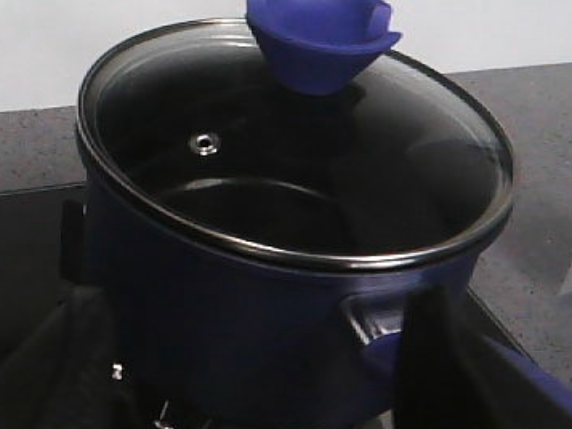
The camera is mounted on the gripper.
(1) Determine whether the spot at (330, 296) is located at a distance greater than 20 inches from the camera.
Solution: No.
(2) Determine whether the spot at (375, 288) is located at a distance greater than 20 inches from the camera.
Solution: No.
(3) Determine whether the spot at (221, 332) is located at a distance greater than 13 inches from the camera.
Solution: No.
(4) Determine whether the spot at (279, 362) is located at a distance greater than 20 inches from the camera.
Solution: No.
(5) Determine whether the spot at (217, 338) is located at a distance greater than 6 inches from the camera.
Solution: Yes.
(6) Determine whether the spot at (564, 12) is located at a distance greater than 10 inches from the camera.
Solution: Yes.
